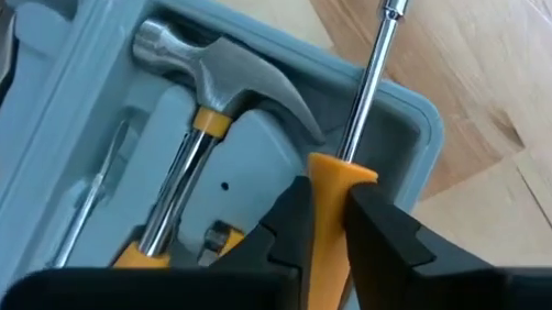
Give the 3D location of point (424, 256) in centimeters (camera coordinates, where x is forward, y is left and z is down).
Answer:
(6.2, -2.6, 1.8)

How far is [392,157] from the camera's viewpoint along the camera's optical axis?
0.11 m

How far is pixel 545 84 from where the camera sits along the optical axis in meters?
0.12

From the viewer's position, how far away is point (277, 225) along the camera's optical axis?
0.08 metres

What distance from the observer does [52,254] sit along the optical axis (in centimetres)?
12.4

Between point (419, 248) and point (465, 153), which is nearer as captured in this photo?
point (419, 248)

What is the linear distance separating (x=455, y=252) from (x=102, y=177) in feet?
0.35

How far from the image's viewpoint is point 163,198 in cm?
11.6

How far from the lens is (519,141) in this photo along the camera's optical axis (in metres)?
0.12

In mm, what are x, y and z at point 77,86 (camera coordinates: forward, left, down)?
(113, 60, -21)

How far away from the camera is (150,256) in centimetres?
11.7

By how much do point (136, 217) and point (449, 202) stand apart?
0.10 metres

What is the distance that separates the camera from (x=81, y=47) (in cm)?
11.3

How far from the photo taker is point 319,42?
0.412 ft

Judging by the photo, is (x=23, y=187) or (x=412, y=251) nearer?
(x=412, y=251)

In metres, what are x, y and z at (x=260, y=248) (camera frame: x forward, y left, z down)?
(0.066, 0.003, 0.017)

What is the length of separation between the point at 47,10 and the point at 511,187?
0.543ft

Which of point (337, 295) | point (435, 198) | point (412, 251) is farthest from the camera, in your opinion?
point (435, 198)

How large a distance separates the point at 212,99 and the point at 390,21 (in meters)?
0.06

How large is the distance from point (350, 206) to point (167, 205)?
5.7cm

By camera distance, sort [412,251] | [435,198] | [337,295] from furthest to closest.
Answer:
1. [435,198]
2. [337,295]
3. [412,251]

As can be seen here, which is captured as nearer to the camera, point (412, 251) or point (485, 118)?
point (412, 251)
